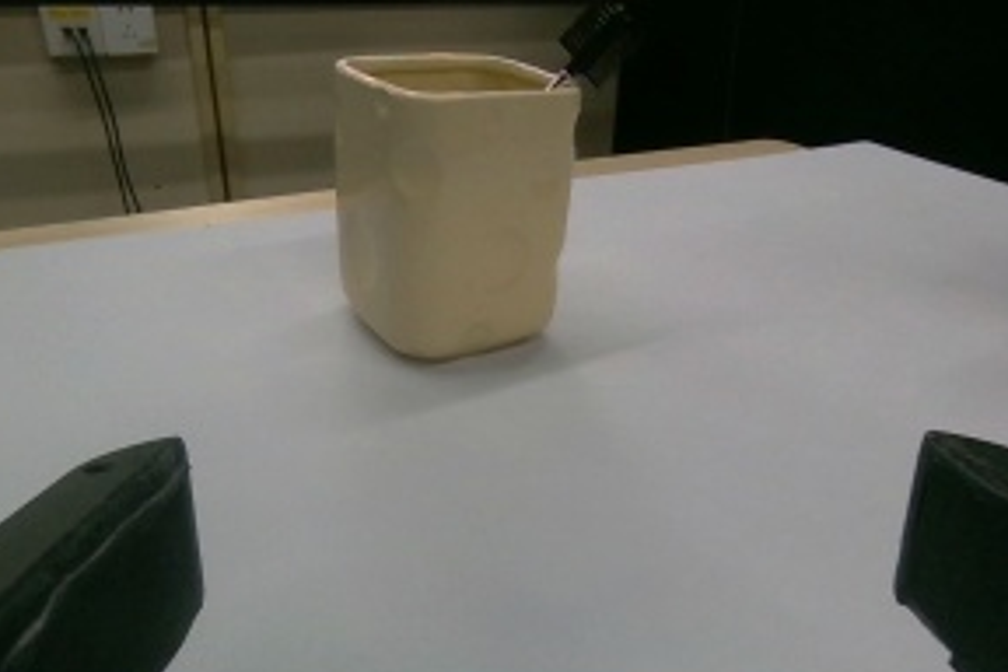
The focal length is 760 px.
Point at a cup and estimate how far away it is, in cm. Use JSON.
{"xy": [453, 141], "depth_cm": 26.8}
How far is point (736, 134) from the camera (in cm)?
151.1
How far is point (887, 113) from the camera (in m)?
1.188
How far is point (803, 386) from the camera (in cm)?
32.7
